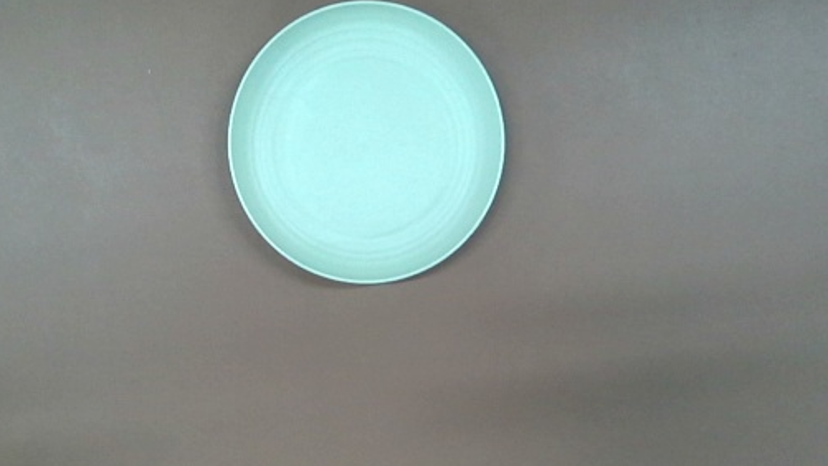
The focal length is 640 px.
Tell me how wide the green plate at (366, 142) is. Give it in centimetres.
23.0 cm
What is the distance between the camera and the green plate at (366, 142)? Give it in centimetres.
54.4 cm
